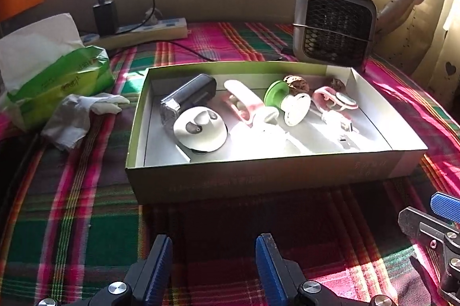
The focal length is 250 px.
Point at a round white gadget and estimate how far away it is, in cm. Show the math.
Position in the image: (198, 129)
Edge pixels: (179, 115), (222, 144)
Apparent size = sqrt((222 - 179)^2 + (144 - 115)^2) = 52 px
Physical size: about 4.1 cm
Depth = focal length * physical size / apparent size = 250 * 4.1 / 52 = 19.7 cm
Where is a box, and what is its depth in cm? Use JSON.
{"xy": [163, 172], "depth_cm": 13.8}
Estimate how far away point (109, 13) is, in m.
0.35
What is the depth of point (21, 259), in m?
0.13
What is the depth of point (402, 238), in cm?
14.1
